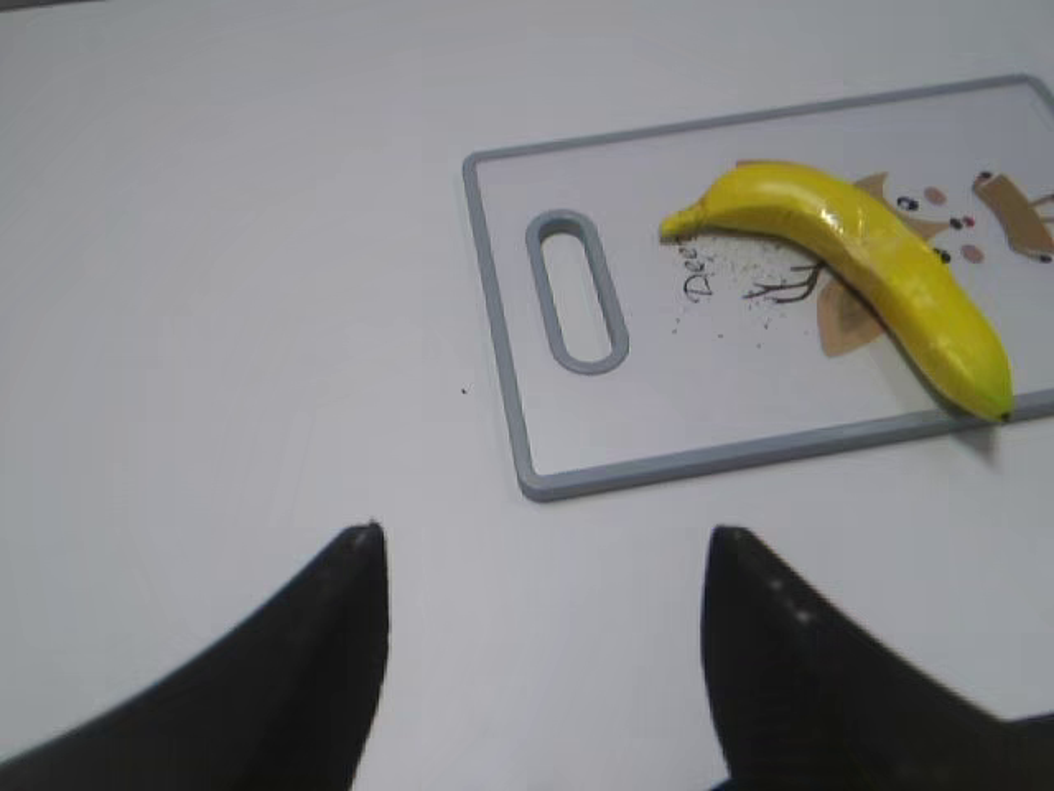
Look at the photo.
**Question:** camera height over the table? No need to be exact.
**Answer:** 34 cm.

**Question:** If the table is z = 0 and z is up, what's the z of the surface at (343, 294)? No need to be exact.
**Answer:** 0 cm.

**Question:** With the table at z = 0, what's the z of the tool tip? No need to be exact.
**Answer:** 22 cm.

